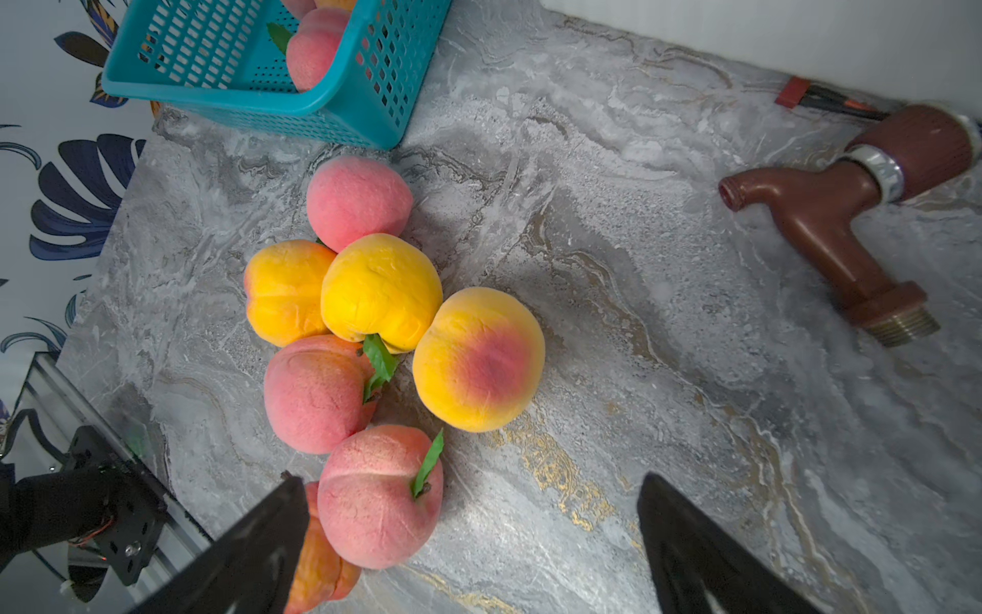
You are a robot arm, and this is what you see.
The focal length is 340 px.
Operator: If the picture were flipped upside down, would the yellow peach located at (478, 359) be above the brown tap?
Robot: yes
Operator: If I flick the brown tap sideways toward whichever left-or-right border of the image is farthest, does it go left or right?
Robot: left
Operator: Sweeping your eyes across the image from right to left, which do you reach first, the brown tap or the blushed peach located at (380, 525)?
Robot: the brown tap
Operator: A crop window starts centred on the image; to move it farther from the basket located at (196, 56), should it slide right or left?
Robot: right
